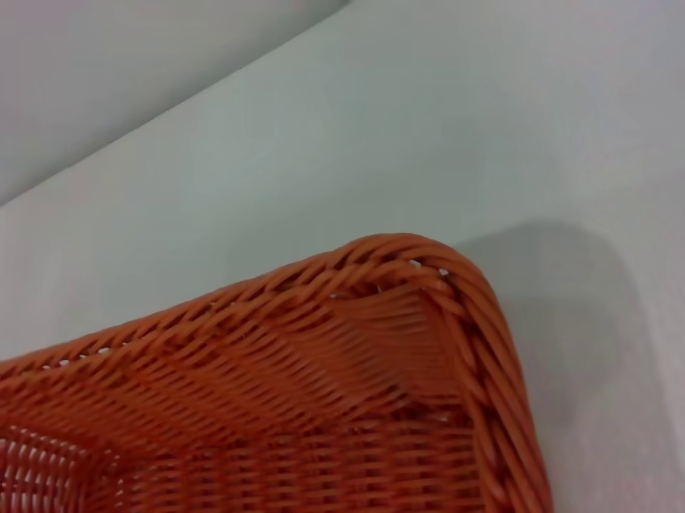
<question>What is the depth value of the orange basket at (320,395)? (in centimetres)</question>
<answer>26.8 centimetres</answer>
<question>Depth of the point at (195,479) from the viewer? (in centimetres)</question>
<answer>31.5 centimetres</answer>
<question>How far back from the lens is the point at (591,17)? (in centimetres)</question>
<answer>28.1 centimetres</answer>
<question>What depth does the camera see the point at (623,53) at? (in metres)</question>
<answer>0.267 metres</answer>
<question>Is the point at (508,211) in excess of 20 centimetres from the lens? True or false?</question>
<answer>true</answer>
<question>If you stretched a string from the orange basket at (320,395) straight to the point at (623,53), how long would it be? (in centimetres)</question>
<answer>18.7 centimetres</answer>
